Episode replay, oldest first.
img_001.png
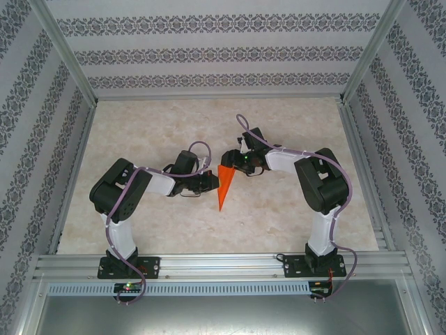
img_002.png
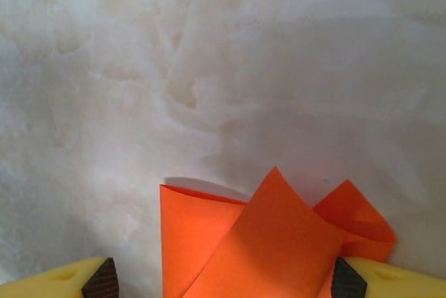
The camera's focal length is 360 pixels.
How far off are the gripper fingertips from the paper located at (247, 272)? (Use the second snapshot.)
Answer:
15 mm
